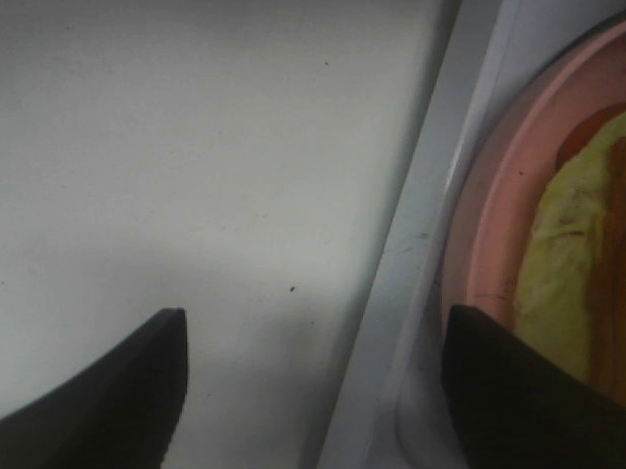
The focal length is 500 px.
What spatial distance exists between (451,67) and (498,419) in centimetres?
16.3

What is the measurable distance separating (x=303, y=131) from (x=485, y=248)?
3.46 inches

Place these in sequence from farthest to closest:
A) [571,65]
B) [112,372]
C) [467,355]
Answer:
[571,65]
[467,355]
[112,372]

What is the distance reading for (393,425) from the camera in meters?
0.201

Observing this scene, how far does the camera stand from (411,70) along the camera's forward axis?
0.747ft

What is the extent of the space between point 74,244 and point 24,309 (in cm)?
2.9

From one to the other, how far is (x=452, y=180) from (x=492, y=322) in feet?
0.316

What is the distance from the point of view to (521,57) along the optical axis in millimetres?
196

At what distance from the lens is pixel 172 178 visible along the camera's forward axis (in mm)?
197

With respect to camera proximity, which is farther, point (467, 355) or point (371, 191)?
point (371, 191)

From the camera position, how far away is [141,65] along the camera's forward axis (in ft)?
0.615

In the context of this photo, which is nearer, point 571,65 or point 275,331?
point 571,65

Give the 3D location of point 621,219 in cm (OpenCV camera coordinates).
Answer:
(11.7, -0.6, 19.2)

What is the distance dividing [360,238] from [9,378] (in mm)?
147

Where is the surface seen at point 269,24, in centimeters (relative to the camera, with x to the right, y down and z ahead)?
(-1.8, -8.5, 20.2)

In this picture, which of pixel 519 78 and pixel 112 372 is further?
pixel 519 78

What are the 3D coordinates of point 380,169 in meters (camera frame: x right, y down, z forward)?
(0.031, -0.030, 0.230)

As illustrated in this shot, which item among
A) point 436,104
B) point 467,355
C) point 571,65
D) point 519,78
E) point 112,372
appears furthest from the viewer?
point 436,104

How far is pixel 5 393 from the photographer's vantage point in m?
0.188

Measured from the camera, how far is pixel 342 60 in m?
0.215

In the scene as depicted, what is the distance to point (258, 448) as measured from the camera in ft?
0.748

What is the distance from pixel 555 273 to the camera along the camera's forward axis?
19.7cm

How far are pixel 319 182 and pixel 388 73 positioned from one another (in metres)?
0.059
